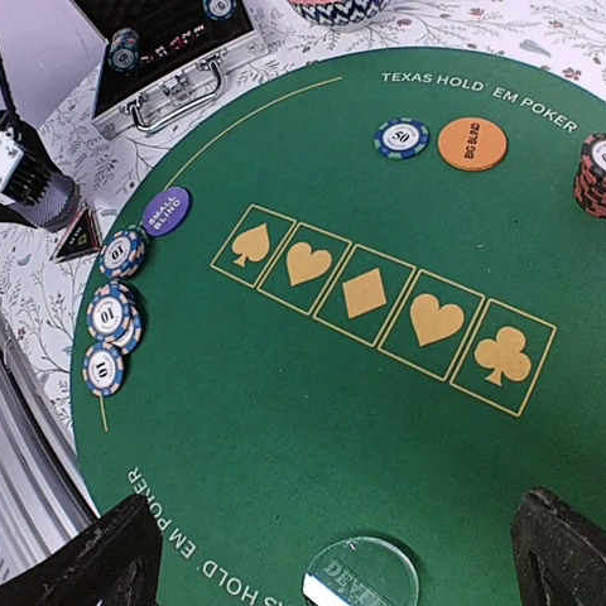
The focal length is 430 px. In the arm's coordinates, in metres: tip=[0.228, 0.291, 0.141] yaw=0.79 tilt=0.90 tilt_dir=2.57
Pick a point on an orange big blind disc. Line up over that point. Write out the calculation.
Orange big blind disc: pixel (472, 144)
Where the gripper would land: (401, 500)
Offset right in the image ≈ 0.071 m
Offset up in the image ≈ 0.220 m
Image right, in the arm's axes = (cos(yaw), sin(yaw)) = (cos(0.79), sin(0.79)) = (0.704, 0.710)
Image up, in the arm's axes = (-sin(yaw), cos(yaw)) = (-0.710, 0.704)
Move = offset right × image right + offset up × image up = 0.071 × (0.704, 0.710) + 0.220 × (-0.710, 0.704) = (-0.106, 0.205) m
New position = tip + move = (0.228, 0.291) + (-0.106, 0.205) = (0.122, 0.496) m
Distance to move = √((-0.106)² + 0.205²) = 0.231 m
Lined up before the move (within 0.02 m)? 0.231 ≥ 0.02, so no
